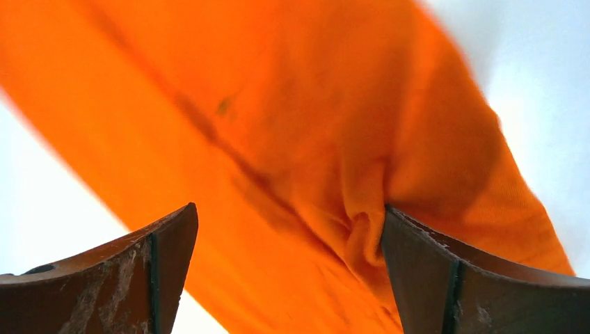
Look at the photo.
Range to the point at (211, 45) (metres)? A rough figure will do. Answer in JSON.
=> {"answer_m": 0.16}
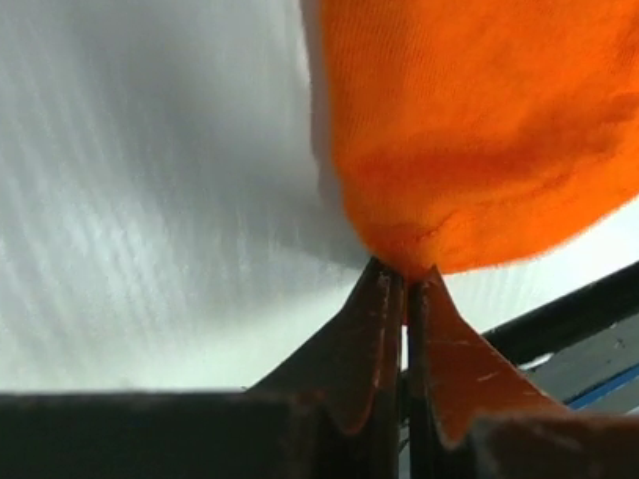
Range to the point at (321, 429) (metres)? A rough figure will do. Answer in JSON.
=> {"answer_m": 0.04}
